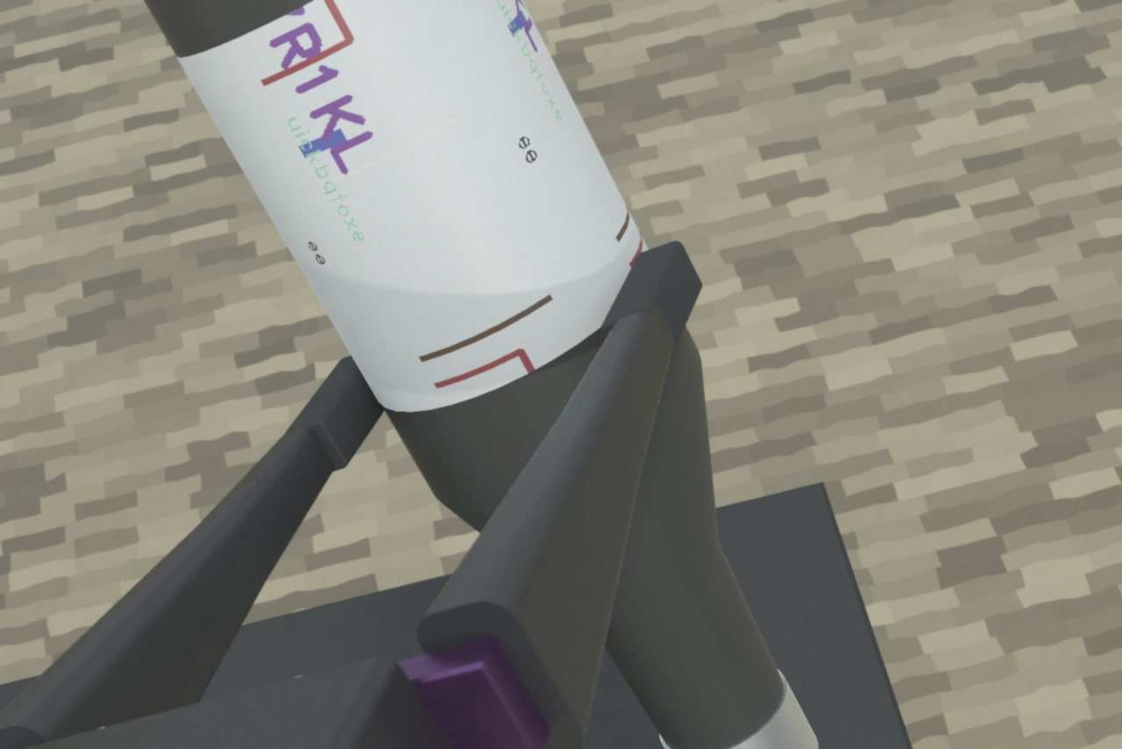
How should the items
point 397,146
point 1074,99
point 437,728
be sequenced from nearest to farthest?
point 437,728
point 397,146
point 1074,99

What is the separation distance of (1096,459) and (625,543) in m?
1.303

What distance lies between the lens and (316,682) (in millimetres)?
220

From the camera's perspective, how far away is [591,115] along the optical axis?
1.718 metres

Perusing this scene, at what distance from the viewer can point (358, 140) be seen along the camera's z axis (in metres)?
0.299

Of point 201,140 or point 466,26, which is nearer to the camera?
point 466,26

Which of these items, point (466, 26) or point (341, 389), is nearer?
point (466, 26)

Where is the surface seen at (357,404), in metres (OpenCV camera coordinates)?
(-0.040, 0.006, 0.343)

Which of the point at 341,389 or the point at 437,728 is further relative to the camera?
the point at 341,389

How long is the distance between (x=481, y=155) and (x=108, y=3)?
165.8cm

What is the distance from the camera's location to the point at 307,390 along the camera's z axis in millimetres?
1595

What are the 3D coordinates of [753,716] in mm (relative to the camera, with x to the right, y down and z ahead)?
(40, 71, 364)

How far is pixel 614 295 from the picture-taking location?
0.321 metres

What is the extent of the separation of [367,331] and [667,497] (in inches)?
2.59

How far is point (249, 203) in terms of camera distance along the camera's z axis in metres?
1.707

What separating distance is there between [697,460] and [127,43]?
1600mm

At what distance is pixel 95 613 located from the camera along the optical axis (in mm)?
1506

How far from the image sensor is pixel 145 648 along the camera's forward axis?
0.904ft

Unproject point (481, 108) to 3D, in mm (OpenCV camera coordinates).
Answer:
(-14, -46, 303)

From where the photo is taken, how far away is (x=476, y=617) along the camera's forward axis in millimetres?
219

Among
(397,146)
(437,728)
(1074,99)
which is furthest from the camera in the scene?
(1074,99)
